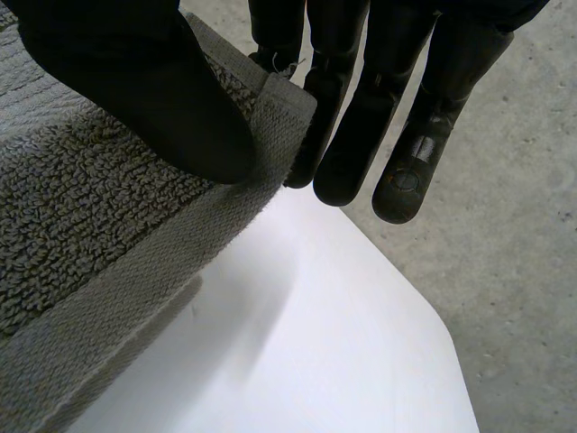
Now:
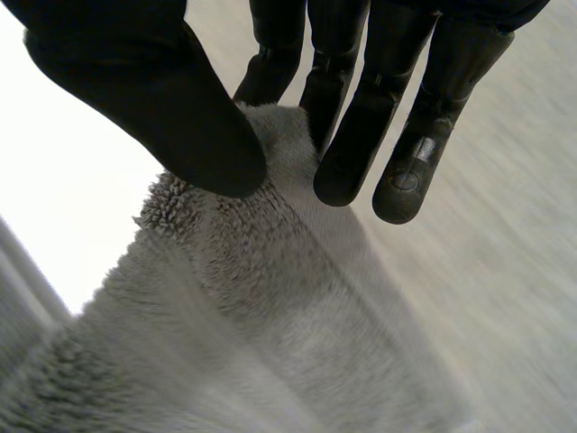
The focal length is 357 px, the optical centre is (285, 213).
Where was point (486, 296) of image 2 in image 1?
[505, 138]
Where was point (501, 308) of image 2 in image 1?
[522, 149]
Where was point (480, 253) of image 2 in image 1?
[498, 88]
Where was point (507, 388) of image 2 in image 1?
[525, 238]
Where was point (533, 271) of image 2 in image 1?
[561, 100]
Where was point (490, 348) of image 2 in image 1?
[509, 197]
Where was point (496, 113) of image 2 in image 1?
out of view
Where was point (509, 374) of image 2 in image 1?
[528, 223]
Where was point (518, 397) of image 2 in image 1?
[537, 245]
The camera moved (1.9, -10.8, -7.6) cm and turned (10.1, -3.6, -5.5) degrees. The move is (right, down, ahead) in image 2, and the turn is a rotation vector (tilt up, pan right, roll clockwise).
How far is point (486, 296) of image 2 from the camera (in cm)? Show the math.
In image 1: (505, 138)
Lens distortion: small
With the camera's turn undone = (505, 138) rotated by (-10.1, 3.6, 5.5) degrees = (537, 223)
Shift in y = 223 - 296 = -73 px
Pixels from centre = 223 - 213 = 10 px
Depth = (focal length · move down - pixels from centre · move ahead) / shift = (357 · (-10.8) - 10 · (-7.6)) / (-73) = (-3855.6 - (-76)) / (-73) = -3779.6 / (-73) = 51.8 cm
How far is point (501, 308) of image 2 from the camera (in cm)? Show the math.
In image 1: (522, 149)
Lens distortion: small
With the camera's turn undone = (522, 149) rotated by (-10.1, 3.6, 5.5) degrees = (555, 236)
Shift in y = 236 - 308 = -72 px
Pixels from centre = 236 - 213 = 23 px
Depth = (focal length · move down - pixels from centre · move ahead) / shift = (357 · (-10.8) - 23 · (-7.6)) / (-72) = (-3855.6 - (-174.8)) / (-72) = -3680.8 / (-72) = 51.1 cm
